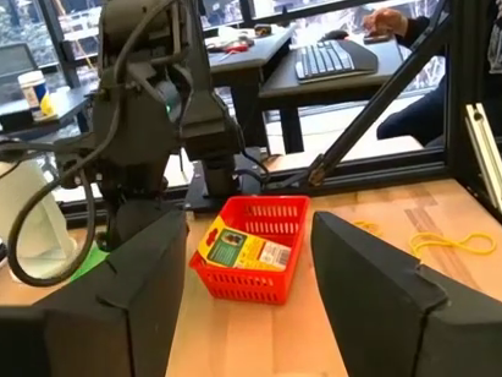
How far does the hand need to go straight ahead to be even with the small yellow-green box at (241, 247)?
0.321 meters.

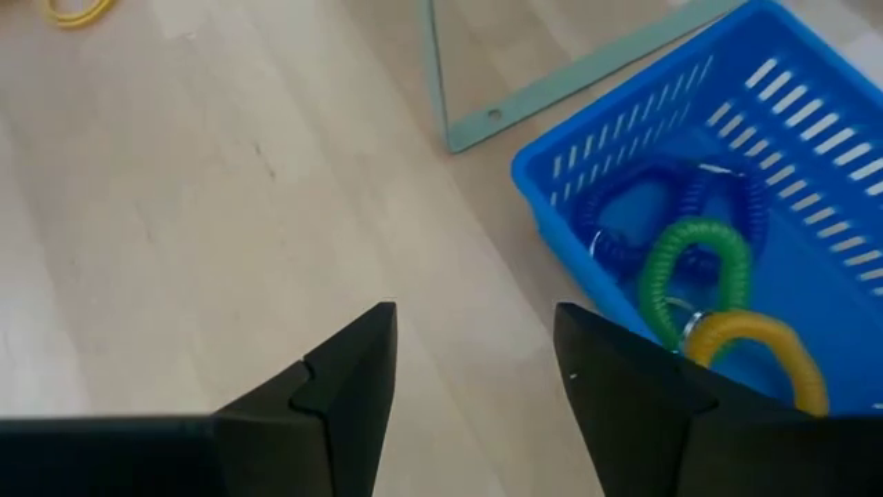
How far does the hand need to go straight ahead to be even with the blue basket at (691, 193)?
0.078 meters.

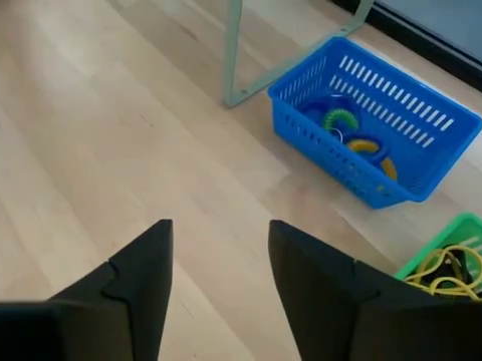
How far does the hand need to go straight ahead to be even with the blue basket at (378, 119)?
0.244 meters.

